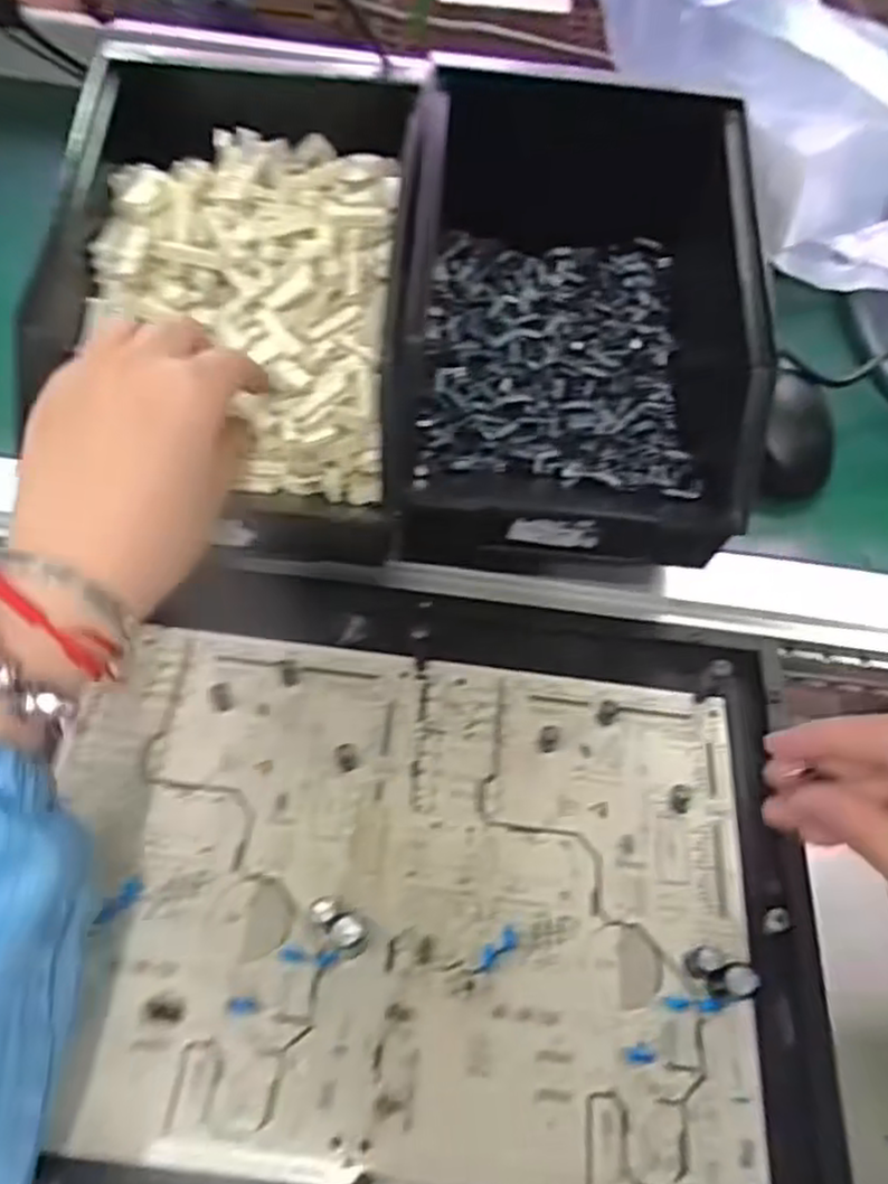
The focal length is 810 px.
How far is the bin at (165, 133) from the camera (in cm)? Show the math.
Opposite edges: (337, 55), (270, 555)
True span ≈ 23.4 cm
Span in pixels = √((337 - 270)² + (555 - 55)²) = 504 px
Distance from the camera = focal length × true span / span in pixels = 810 × 23.4 / 504 = 37.6 cm
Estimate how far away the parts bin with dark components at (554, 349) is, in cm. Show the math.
Opposite edges: (532, 73), (532, 572)
True span ≈ 24.7 cm
Span in pixels = 572 - 73 = 499 px
Distance from the camera = focal length × true span / span in pixels = 810 × 24.7 / 499 = 40.1 cm
